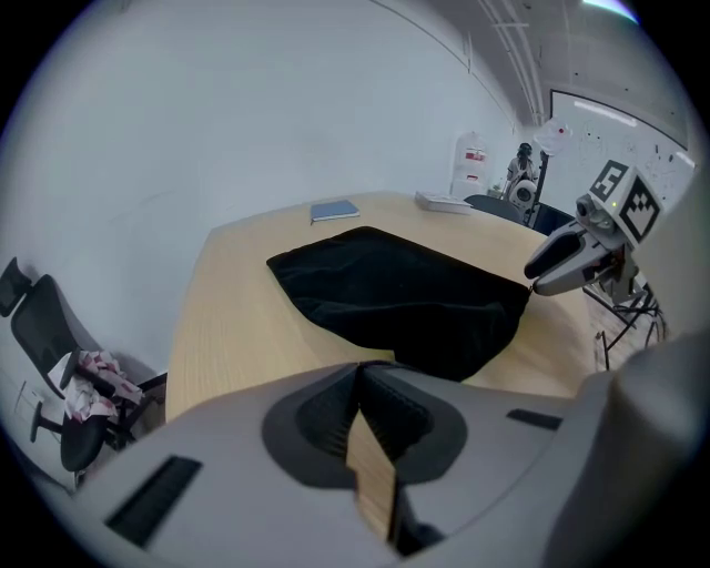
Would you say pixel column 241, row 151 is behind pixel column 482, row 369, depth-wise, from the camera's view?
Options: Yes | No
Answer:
Yes
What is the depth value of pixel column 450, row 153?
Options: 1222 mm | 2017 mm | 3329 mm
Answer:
1222 mm
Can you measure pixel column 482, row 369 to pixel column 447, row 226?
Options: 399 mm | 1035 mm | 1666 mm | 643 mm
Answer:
399 mm
